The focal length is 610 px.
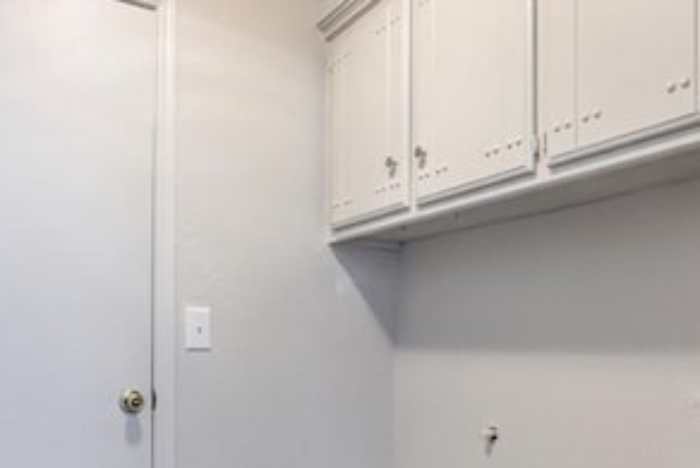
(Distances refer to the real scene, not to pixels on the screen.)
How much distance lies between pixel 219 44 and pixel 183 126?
1.04 ft

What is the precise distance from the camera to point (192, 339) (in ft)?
6.09

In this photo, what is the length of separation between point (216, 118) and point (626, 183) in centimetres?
121

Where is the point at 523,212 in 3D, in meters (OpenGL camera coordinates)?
(0.49, 0.04, -1.85)

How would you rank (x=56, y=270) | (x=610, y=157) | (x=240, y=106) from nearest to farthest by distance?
(x=610, y=157)
(x=56, y=270)
(x=240, y=106)

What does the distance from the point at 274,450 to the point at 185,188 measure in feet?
2.97

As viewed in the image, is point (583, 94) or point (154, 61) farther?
point (154, 61)

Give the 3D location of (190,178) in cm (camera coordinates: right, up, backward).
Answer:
(-51, 16, -194)

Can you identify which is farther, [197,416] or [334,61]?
[334,61]

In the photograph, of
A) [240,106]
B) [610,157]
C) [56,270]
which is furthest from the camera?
[240,106]

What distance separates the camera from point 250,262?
6.64ft

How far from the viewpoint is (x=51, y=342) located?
162 centimetres

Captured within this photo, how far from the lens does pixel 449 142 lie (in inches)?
69.5

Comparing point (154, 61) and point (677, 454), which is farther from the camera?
point (154, 61)

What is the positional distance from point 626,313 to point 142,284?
1350mm

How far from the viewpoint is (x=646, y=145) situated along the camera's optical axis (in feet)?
4.33

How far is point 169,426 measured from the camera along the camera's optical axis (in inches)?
69.2

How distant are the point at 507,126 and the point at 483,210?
282mm

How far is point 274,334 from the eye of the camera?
2.03m

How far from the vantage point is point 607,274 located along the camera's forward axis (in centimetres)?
168

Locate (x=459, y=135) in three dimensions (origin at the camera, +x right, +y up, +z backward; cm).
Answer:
(28, 24, -174)

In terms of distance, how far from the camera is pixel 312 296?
214 cm

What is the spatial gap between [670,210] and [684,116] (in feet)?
1.33
